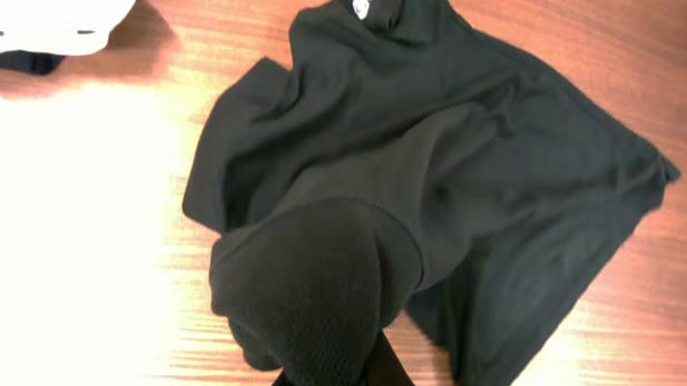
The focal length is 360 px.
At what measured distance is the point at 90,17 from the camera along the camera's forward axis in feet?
0.886

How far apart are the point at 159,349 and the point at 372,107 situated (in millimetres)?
295

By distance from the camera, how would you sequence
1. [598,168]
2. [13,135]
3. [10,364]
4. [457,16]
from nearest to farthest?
1. [10,364]
2. [13,135]
3. [457,16]
4. [598,168]

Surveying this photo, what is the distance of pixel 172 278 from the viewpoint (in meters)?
0.310

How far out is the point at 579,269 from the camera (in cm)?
42.2

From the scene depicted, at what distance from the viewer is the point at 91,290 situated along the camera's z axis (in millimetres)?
294

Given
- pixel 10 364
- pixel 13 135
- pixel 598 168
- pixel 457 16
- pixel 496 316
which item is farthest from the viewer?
pixel 598 168

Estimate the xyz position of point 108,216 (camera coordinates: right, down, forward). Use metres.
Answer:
(-0.198, 0.020, 0.305)

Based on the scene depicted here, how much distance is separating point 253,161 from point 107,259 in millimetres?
145

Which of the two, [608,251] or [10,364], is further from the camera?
[608,251]

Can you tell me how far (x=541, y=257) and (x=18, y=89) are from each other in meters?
0.535

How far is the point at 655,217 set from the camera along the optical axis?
467 millimetres

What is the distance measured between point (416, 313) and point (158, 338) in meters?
0.236

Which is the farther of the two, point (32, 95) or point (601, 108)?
point (601, 108)

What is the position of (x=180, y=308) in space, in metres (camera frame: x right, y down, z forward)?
(-0.139, 0.099, 0.309)

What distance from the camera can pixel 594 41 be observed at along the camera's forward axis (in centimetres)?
48.3

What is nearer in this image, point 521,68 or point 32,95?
point 32,95

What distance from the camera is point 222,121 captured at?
1.067ft

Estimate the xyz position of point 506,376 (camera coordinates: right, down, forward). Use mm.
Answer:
(173, 196, 378)

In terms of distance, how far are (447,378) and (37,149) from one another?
1.403 feet

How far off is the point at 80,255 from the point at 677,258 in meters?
0.682

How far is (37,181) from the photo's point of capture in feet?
0.969

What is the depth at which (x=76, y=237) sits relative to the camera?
0.297 meters
